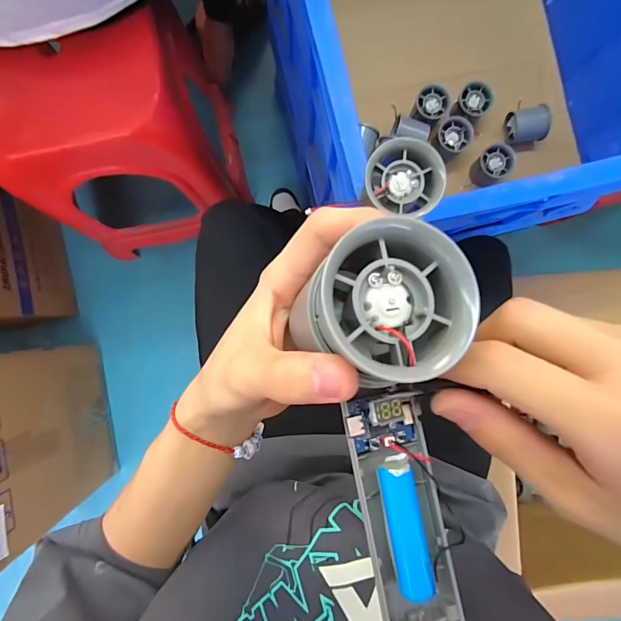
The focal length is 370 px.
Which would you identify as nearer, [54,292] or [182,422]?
[182,422]

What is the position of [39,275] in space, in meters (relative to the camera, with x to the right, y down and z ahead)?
(-0.605, -0.079, 0.834)

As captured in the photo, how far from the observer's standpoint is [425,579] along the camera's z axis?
0.149 metres

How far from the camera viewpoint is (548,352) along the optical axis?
13.2cm

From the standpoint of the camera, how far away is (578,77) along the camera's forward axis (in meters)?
0.605

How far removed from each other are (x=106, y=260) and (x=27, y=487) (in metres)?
0.515

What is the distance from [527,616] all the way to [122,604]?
0.248m

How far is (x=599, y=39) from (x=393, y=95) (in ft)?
1.112

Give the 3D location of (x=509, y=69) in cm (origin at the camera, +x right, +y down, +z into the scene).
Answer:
(35.0, -42.4, 65.7)

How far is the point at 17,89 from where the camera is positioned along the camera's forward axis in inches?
20.31

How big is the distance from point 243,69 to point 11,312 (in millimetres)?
773

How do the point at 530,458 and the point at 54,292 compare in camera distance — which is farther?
the point at 54,292

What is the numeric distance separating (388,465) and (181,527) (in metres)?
0.179

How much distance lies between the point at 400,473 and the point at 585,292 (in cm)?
70.6

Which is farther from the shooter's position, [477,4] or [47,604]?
[477,4]

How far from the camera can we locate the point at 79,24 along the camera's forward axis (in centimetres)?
47.2

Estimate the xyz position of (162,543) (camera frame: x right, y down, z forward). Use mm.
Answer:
(-102, 161, 259)

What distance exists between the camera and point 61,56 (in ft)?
1.713

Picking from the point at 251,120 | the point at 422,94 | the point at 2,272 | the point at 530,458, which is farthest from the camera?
the point at 251,120

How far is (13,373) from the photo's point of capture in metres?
0.671

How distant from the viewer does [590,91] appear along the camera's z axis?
589 mm

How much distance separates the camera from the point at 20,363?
69.8 cm

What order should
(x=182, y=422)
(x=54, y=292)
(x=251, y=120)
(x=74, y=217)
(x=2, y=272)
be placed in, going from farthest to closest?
(x=251, y=120) > (x=54, y=292) > (x=2, y=272) > (x=74, y=217) > (x=182, y=422)
